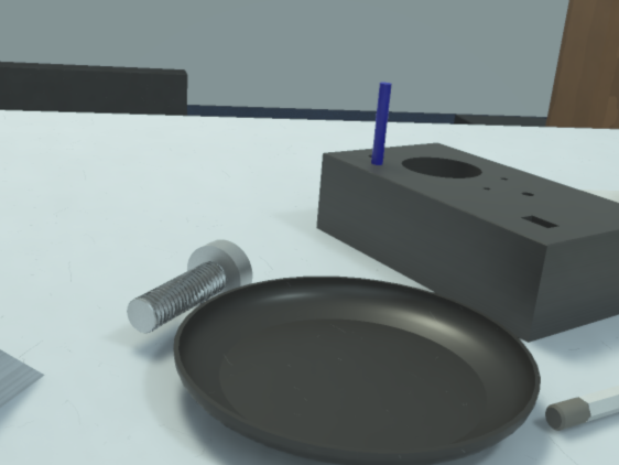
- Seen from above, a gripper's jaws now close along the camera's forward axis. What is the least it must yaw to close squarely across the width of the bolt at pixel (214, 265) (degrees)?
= 63
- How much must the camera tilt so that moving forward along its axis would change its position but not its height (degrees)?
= 19
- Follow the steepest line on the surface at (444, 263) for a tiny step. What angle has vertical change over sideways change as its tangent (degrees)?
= 90
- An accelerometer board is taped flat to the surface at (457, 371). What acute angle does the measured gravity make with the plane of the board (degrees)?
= 90
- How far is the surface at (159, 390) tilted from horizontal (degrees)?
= 0
